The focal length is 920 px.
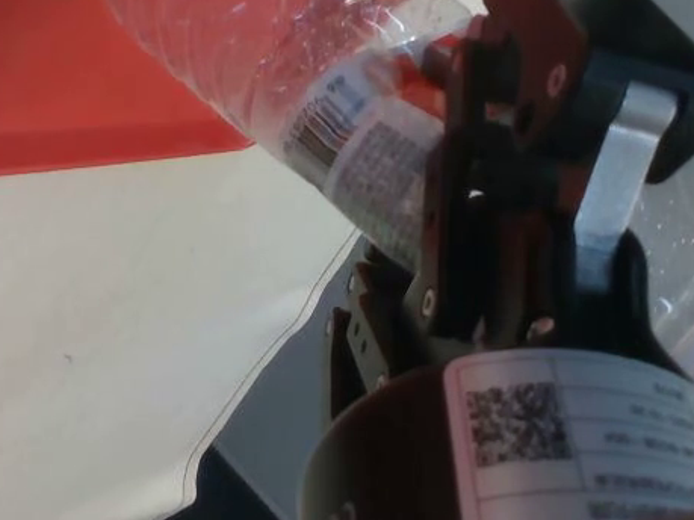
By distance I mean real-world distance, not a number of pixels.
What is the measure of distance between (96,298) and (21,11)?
0.666 feet

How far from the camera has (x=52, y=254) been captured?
413 millimetres

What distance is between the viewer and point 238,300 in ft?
2.039

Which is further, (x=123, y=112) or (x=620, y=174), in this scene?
(x=123, y=112)

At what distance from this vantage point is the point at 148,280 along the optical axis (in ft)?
1.649

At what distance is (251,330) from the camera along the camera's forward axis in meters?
0.685

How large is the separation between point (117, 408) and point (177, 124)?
9.96 inches

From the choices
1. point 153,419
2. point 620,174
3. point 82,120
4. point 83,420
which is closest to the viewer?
point 620,174

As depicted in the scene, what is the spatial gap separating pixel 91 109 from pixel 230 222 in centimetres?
17.7

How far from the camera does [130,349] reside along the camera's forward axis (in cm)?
54.7

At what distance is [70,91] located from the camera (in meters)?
0.341

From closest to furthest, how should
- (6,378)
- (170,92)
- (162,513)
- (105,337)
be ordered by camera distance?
(170,92)
(6,378)
(105,337)
(162,513)

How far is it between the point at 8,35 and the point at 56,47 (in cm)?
2.3

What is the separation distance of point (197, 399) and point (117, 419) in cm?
9.8

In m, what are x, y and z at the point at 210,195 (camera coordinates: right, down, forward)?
(-0.073, -0.034, 0.488)

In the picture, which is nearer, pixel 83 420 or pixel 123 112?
pixel 123 112

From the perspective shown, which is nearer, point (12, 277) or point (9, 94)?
point (9, 94)

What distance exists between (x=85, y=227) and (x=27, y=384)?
0.372 feet

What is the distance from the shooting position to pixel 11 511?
582mm

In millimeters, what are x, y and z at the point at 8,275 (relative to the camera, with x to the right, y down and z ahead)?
(-147, 7, 398)

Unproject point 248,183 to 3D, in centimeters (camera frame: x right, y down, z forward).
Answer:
(-5.5, -4.3, 51.1)

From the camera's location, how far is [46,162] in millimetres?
342

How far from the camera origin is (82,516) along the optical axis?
2.258 feet
